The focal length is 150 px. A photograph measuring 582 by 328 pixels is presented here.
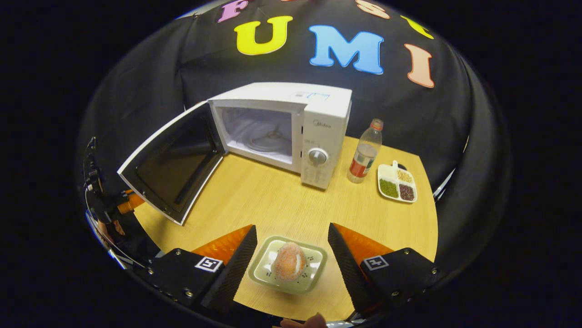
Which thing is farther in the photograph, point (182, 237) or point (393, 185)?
point (393, 185)

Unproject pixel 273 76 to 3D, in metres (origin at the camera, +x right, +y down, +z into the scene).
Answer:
(-0.087, -0.472, 0.541)

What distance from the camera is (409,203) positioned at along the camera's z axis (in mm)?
346

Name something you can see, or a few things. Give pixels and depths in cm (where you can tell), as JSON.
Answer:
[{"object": "microwave", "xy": [325, 132], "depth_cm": 27.4}, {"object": "divided dish", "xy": [395, 183], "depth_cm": 39.3}, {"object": "small square plate", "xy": [313, 279]}, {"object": "bottle", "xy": [366, 152], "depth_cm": 34.5}, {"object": "door", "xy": [170, 166], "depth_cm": 28.4}]

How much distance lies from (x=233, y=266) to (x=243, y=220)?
0.955ft

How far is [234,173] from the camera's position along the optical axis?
0.460 metres

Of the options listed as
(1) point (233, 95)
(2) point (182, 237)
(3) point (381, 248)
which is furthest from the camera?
(1) point (233, 95)

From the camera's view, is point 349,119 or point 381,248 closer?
point 381,248

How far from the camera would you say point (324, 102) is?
295 mm

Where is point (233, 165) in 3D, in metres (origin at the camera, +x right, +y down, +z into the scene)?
(-0.209, -0.007, 0.490)

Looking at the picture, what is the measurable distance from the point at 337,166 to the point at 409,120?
446 millimetres

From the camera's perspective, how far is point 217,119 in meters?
0.409

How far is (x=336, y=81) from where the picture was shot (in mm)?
484

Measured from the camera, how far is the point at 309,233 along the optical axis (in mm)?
315

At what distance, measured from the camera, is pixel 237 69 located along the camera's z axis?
544 mm

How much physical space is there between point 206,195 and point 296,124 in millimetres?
354

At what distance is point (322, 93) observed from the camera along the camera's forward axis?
370 millimetres

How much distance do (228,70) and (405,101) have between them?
0.885 metres
